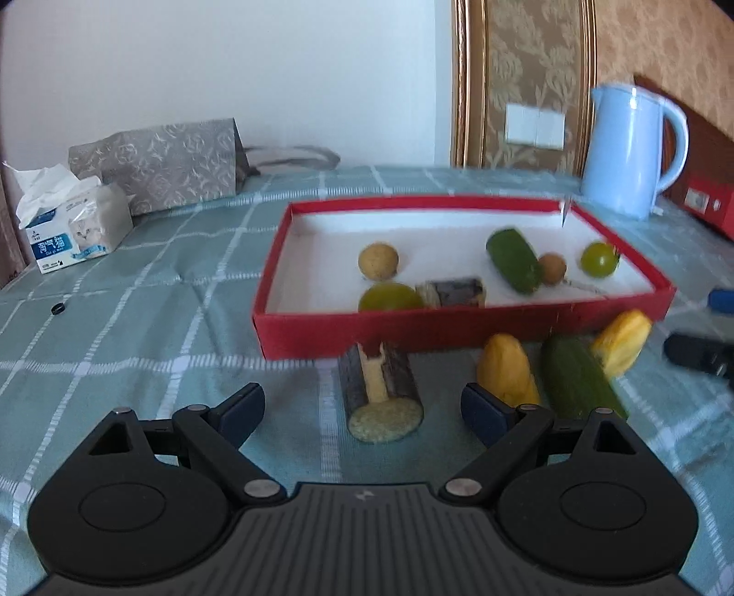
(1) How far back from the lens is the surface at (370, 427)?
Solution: 13.8 centimeters
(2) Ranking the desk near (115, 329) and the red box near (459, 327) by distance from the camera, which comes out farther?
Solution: the desk
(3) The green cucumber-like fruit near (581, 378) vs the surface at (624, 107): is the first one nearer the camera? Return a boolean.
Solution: true
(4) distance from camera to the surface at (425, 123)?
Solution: 71.4 centimeters
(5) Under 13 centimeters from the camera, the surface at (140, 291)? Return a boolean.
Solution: false
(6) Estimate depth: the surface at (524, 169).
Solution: 71.0 centimeters
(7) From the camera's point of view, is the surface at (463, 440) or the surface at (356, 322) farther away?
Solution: the surface at (356, 322)
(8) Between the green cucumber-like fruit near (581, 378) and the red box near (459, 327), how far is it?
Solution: 7.2 centimeters
